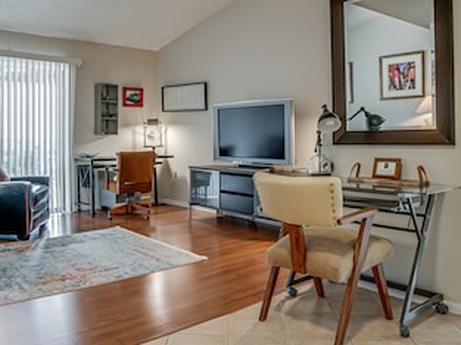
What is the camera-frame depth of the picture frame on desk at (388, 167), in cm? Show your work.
Opposite edges: (372, 168), (401, 168)
Actual size parallel to the image plane ~ 19.0 cm
Size in pixels = 401 - 372 = 29 px
Focal length ~ 440 px
Distance = focal length * actual size / size in pixels = 440 * 19.0 / 29 = 288.3 cm
